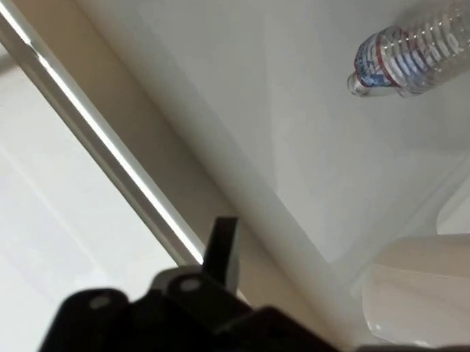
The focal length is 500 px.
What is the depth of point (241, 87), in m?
0.799
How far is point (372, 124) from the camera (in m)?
0.632
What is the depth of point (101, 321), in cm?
10.0
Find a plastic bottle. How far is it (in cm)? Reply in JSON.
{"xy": [414, 57], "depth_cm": 44.9}
